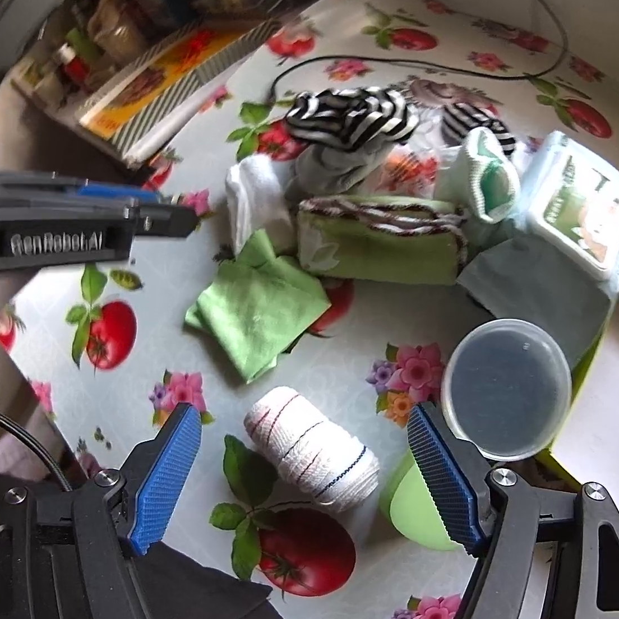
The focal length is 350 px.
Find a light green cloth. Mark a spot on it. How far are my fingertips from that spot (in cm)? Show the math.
Where the fingertips would meet: at (304, 410), depth ≈ 12.9 cm
Light green cloth: at (259, 303), depth ≈ 24.4 cm
Forward = object depth − fingertip depth = 24.4 − 12.9 = 11.5 cm
Right of the fingertips ≈ -3.0 cm
Down from the fingertips ≈ -4.5 cm
Straight-line distance = √(forward² + right² + down²) = √(11.5² + (-3.0)² + (-4.5)²) = 12.7 cm
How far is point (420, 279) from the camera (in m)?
0.215
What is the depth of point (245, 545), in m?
0.198
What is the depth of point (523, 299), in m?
0.176
